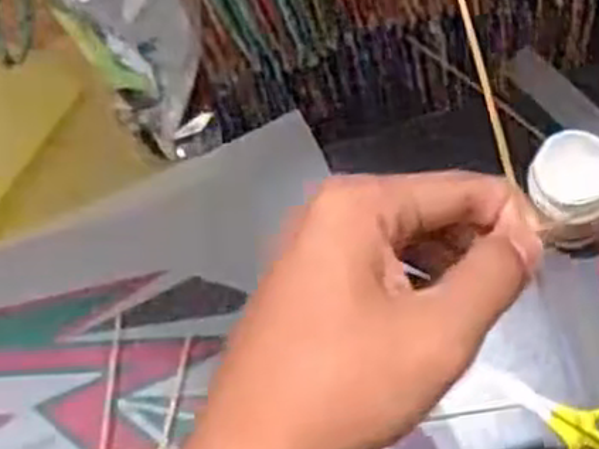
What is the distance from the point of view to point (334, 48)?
79.9cm

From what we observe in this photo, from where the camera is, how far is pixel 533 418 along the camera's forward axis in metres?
0.640

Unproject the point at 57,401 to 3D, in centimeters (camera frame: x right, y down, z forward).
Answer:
(-15.3, 11.5, 72.1)

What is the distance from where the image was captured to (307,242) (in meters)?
0.324

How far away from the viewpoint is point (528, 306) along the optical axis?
0.661m

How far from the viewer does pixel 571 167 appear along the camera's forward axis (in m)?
0.612

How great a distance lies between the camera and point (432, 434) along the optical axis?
64.8 centimetres

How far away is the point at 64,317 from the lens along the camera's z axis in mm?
735

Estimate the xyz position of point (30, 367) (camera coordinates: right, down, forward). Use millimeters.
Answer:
(-172, 93, 726)

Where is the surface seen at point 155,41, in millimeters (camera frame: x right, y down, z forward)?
(-99, -131, 736)

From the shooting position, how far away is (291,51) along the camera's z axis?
2.594 ft

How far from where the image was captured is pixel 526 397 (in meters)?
0.645
